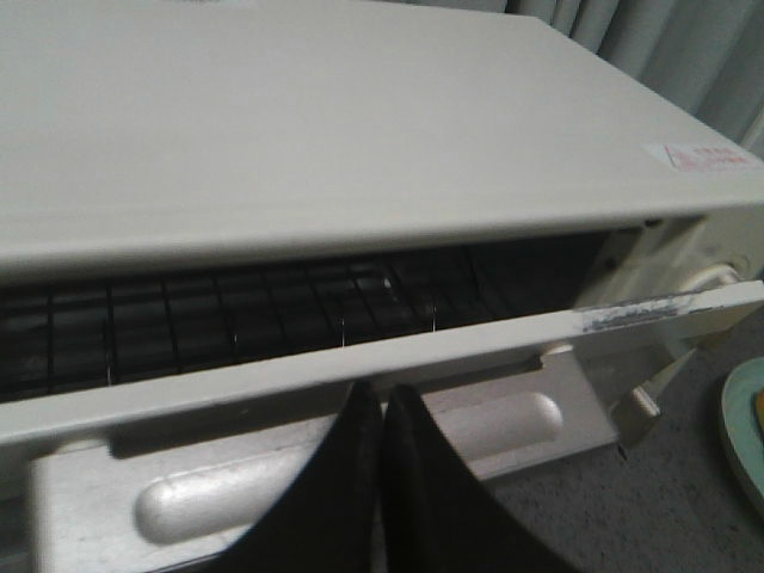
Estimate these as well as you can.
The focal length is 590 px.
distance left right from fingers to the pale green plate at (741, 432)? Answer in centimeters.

23.3 centimeters to the right, approximately.

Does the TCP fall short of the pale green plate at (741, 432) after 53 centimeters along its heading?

no

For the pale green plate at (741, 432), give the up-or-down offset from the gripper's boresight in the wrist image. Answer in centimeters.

It's 16.3 centimeters down.

